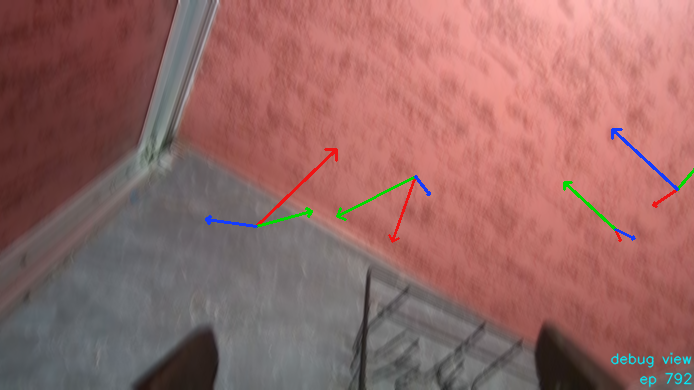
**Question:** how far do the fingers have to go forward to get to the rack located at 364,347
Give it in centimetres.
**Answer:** 16.2 cm in the pointing direction.

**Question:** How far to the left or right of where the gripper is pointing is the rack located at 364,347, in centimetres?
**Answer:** Just about 1.3 cm left.

